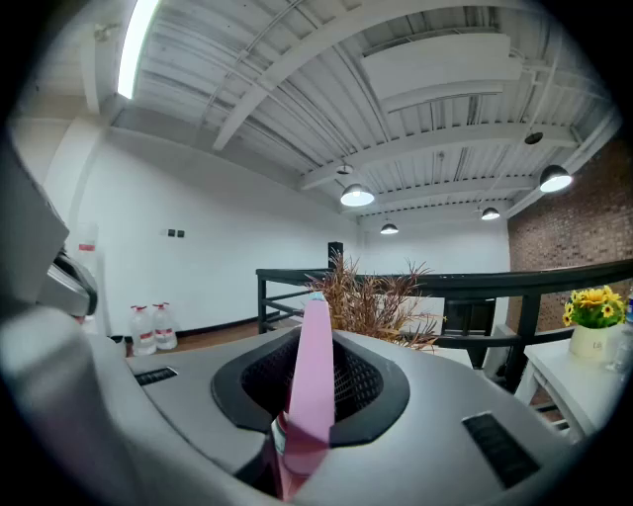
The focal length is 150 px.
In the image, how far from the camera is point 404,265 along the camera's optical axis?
15.740 feet

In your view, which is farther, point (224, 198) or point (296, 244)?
point (296, 244)

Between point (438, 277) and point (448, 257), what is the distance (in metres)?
5.130

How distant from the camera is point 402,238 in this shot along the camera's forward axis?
16.046 feet

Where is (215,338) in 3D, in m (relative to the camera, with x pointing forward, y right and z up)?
(2.022, -1.712, -1.461)

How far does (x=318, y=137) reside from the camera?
2.178m

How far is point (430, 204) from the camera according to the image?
13.739 ft

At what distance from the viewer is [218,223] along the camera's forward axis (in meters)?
2.210

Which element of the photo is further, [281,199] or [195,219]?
[281,199]

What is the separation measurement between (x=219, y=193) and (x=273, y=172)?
1.219 m

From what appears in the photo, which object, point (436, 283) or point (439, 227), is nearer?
point (436, 283)

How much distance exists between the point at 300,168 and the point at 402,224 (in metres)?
3.982

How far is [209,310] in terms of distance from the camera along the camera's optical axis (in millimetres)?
2167

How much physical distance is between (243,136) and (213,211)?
1.415 meters

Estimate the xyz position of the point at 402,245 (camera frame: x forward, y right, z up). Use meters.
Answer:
(4.878, 3.011, 0.220)

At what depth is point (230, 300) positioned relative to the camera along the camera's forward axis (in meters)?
2.460

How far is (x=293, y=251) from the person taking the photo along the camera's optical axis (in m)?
3.449

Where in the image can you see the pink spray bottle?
(315, 355)
